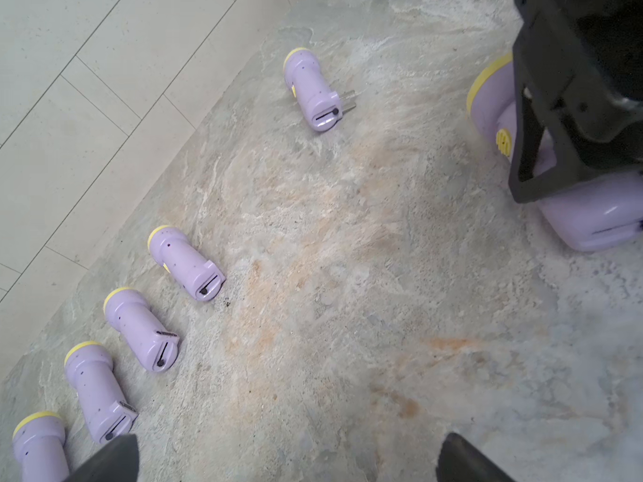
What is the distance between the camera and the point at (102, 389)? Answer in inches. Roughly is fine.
11 inches

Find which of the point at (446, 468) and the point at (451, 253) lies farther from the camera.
the point at (451, 253)

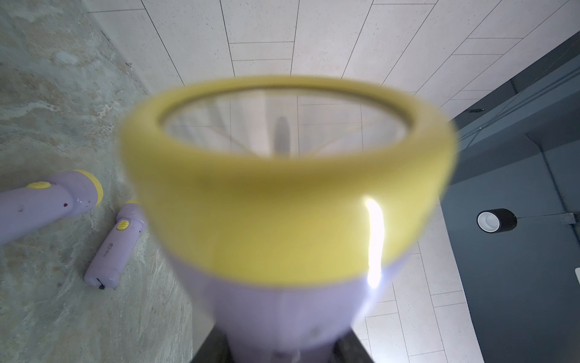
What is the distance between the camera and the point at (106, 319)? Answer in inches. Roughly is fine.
11 inches

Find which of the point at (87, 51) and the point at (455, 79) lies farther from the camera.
the point at (455, 79)

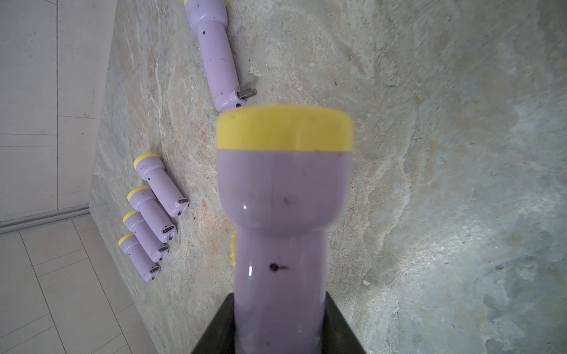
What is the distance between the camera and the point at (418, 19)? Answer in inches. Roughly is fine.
6 inches

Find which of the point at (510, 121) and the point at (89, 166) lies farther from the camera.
the point at (89, 166)

